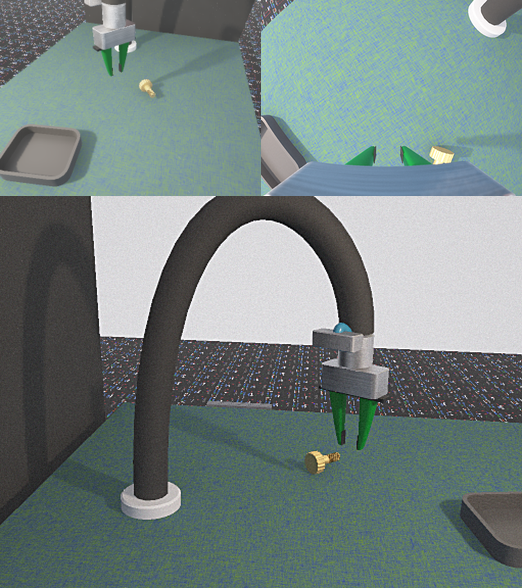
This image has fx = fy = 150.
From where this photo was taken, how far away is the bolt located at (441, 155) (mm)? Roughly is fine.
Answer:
209 millimetres
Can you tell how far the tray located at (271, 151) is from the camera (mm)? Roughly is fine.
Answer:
241 millimetres
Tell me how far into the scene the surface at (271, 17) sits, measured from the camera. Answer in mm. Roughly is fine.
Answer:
1068 millimetres
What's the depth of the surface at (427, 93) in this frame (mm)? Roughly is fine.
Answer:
247 millimetres
